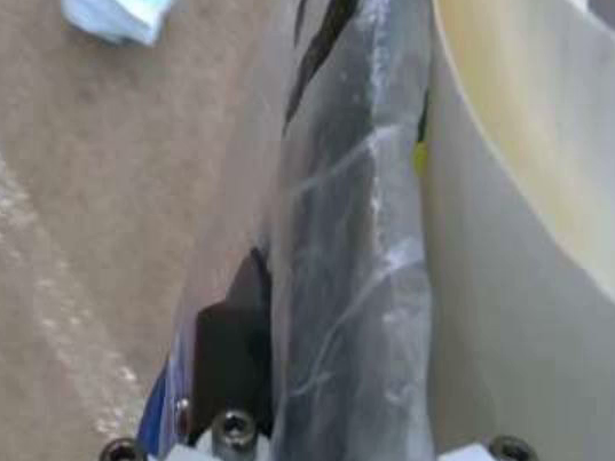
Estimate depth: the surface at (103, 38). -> Around 54.5 centimetres.
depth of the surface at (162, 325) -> That's 46.8 centimetres.
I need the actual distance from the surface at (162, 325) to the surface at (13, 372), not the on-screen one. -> approx 12.5 centimetres
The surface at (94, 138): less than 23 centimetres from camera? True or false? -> False.
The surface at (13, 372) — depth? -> I'd say 41.6 centimetres.
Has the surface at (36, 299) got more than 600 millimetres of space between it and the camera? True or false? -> False.
